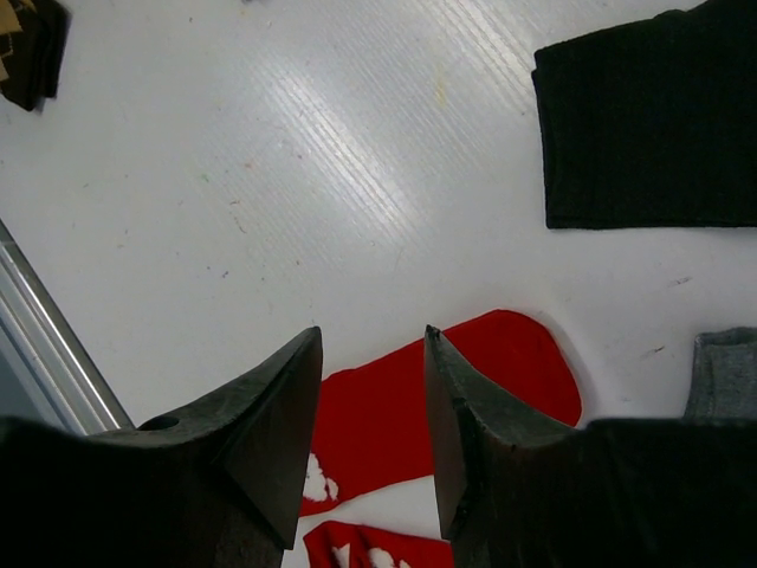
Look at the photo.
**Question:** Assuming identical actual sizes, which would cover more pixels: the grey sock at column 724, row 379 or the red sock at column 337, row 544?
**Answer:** The grey sock

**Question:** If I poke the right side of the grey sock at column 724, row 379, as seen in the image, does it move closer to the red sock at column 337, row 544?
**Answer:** Yes

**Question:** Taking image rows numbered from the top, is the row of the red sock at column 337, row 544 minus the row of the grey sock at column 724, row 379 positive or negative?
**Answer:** Positive

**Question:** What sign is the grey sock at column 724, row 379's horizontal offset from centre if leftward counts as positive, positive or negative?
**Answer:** Negative

